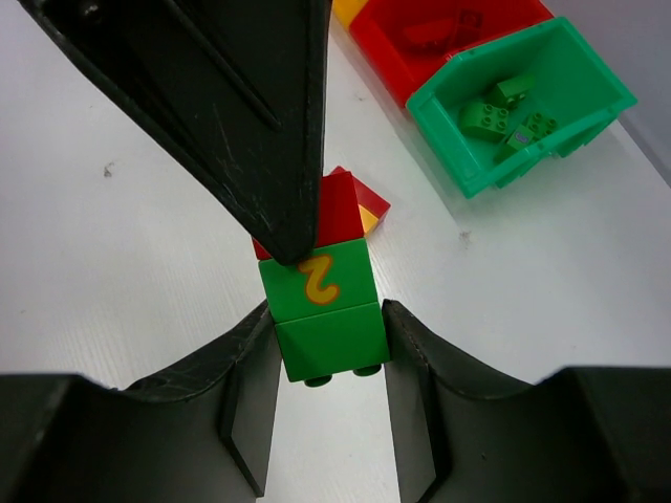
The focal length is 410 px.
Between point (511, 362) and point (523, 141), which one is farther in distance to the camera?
point (523, 141)

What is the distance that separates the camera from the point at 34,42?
1.470 ft

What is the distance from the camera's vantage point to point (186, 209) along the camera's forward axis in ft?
1.291

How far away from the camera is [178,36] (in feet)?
0.304

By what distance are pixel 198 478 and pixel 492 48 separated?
1.423 feet

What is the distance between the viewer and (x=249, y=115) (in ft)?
0.332

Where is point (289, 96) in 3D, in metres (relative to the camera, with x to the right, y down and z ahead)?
(-0.010, -0.037, 0.100)

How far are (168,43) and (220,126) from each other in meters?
0.021

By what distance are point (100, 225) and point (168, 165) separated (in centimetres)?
8.6

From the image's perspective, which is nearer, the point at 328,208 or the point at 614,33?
the point at 328,208

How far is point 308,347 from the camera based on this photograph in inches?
4.85

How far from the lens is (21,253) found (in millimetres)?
364

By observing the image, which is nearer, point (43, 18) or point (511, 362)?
point (43, 18)

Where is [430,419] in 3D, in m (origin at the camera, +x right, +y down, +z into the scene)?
(0.017, 0.030, 0.072)

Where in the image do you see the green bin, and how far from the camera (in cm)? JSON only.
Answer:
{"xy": [566, 101], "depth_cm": 43.5}

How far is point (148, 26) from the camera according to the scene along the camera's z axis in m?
0.092

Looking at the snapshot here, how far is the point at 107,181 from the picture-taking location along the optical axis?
15.61 inches

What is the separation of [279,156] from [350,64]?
1.379 feet

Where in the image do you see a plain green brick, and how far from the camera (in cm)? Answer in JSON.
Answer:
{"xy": [330, 344], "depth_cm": 12.3}
